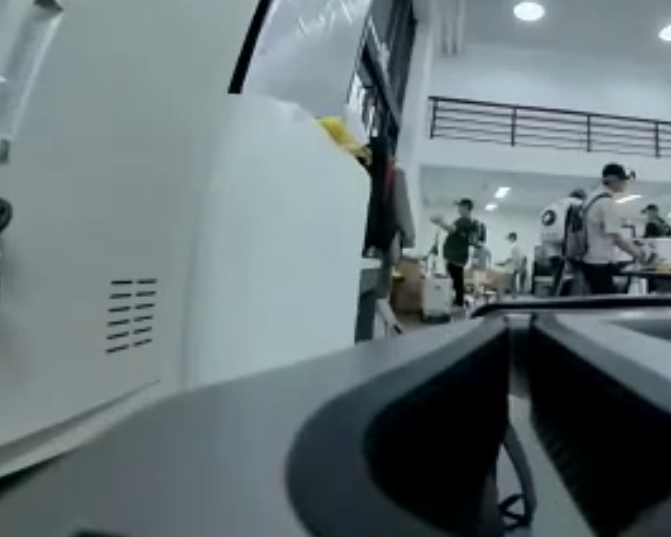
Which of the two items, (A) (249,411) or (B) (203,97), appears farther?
(B) (203,97)

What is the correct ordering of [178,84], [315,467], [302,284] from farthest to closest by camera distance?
[302,284]
[178,84]
[315,467]

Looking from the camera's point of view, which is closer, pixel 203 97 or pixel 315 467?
pixel 315 467

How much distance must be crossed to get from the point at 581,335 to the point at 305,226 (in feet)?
1.77

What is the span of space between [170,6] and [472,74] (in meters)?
6.39

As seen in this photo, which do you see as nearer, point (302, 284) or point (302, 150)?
point (302, 150)

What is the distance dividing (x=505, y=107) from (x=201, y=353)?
20.110 feet

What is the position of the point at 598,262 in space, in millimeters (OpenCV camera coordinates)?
(1882, 57, 2439)

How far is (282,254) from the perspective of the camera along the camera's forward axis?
0.55 m

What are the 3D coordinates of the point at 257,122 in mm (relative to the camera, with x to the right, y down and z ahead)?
(-104, -170, 482)

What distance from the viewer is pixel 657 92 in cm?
449.9

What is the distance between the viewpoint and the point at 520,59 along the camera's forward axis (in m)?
5.28

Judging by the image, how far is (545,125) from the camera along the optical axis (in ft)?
17.15

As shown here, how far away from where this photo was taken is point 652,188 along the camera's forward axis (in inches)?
185.78

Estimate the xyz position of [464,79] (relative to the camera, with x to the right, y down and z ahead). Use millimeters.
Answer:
(1928, -3046, 5563)

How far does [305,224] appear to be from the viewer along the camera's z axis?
23.99 inches

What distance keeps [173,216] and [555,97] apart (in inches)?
256.77

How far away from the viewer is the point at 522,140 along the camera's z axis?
5357mm

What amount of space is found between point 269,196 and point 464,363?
42.5cm

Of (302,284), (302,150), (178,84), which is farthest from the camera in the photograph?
(302,284)

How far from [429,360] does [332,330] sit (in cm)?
74.1

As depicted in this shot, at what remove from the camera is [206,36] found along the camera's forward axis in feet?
1.21

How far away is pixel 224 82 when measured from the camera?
426mm
